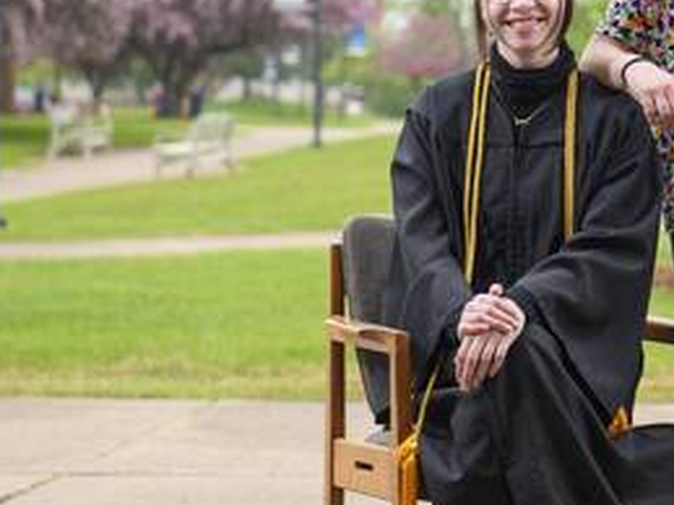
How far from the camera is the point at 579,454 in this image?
13.9ft

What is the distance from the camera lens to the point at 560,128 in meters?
4.47

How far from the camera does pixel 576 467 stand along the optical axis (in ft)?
13.9

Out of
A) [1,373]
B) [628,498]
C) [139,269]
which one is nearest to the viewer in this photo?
[628,498]

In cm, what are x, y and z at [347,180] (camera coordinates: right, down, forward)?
(14, -99, 3040)

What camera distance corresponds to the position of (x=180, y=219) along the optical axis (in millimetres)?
22411

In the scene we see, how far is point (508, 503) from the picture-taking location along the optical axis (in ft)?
14.1

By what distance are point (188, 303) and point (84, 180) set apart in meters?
17.7

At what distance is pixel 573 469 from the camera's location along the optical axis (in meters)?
4.25

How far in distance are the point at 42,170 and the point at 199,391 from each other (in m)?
25.7

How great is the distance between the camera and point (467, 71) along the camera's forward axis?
15.2 ft

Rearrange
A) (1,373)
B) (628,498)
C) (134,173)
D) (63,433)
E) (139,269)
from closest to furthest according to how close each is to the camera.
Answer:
(628,498) → (63,433) → (1,373) → (139,269) → (134,173)

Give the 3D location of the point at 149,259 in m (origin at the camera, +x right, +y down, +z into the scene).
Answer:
(-1.45, 0.05, 17.14)

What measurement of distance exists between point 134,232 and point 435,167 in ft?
53.1

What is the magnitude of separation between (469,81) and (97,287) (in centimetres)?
1032

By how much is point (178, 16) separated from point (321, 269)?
179 ft

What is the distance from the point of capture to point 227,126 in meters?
34.5

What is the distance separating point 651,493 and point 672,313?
28.4 feet

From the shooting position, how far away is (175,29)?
228 ft

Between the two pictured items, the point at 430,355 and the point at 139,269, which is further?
the point at 139,269

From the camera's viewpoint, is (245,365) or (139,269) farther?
(139,269)

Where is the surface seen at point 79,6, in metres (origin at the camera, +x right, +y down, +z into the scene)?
(-5.22, -5.00, 45.00)

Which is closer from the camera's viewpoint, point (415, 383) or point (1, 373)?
point (415, 383)
